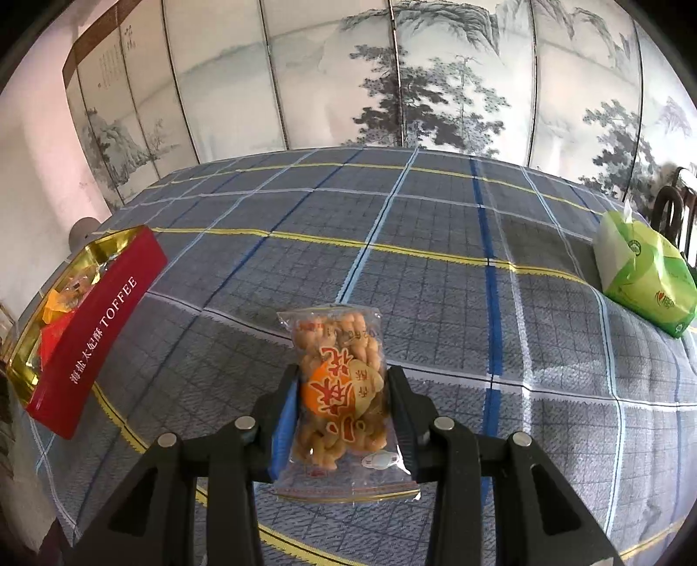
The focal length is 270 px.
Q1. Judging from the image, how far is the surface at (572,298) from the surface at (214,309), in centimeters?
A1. Roughly 28.0 cm.

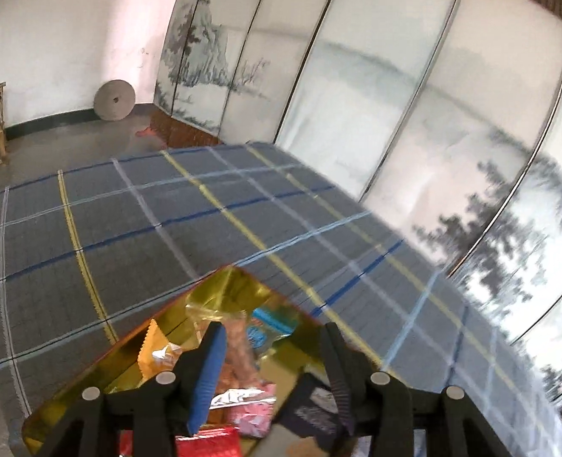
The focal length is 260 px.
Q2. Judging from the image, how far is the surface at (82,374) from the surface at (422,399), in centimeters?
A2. Roughly 18.1 cm.

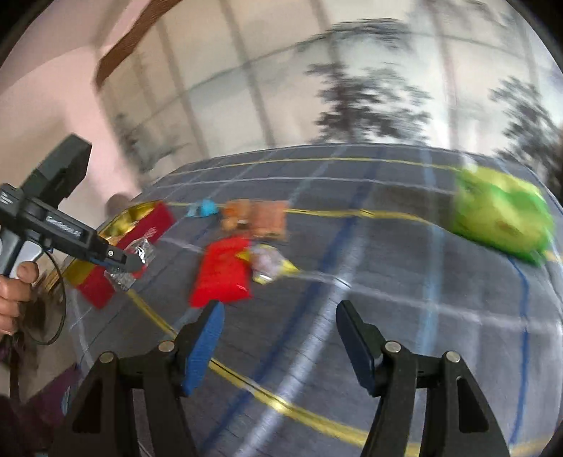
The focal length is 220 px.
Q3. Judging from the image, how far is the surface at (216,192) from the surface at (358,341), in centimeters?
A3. Roughly 44.3 cm.

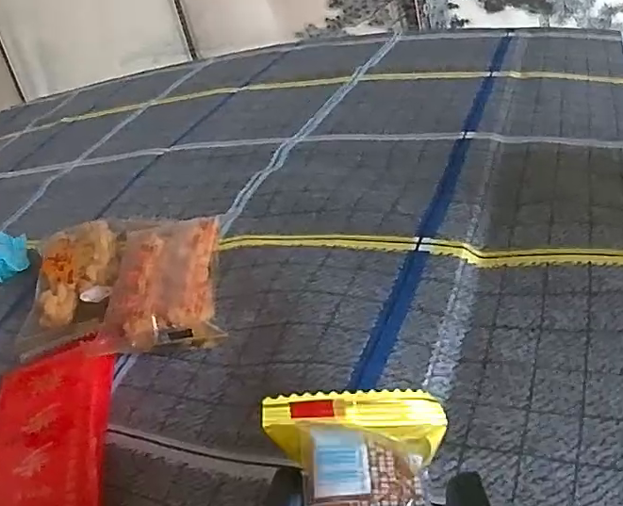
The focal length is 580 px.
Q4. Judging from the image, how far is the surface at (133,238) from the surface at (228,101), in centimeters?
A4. Roughly 22.6 cm.

